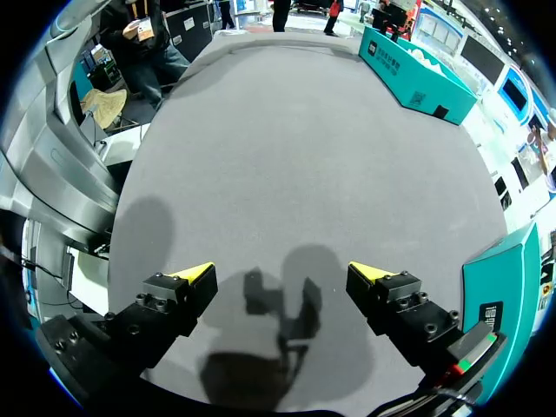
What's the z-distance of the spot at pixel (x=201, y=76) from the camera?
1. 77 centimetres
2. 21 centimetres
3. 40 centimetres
3
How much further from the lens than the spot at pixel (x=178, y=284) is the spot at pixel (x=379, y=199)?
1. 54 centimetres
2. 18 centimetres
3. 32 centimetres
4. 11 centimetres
2
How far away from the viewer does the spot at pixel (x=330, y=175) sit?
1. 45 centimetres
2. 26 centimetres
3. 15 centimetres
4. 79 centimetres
2
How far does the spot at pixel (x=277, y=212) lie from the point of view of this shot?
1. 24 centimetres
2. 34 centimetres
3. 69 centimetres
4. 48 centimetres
1
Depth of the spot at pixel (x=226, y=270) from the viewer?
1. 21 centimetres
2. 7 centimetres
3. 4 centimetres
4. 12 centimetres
1
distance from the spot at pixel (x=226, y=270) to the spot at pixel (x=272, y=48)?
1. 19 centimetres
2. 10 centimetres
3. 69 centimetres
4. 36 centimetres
3
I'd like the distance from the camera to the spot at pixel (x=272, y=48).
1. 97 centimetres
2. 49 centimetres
2
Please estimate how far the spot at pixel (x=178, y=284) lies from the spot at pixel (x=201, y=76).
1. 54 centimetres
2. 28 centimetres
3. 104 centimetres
1
